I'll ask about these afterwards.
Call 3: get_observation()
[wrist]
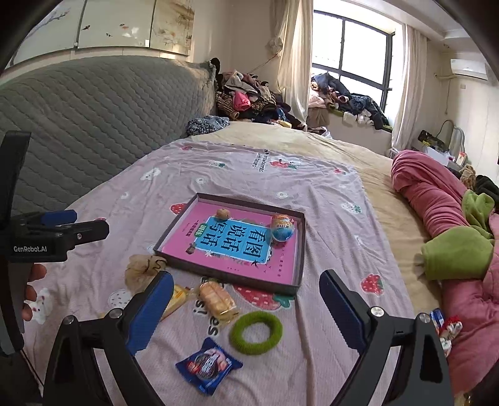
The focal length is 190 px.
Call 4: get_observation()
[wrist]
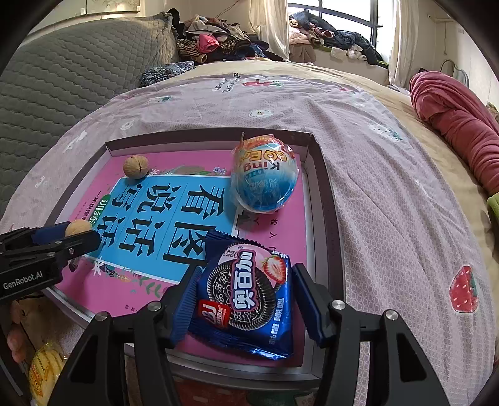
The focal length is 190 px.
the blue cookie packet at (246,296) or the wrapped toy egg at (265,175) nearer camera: blue cookie packet
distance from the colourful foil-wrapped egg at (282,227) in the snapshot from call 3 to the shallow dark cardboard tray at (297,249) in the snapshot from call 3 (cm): 6.3
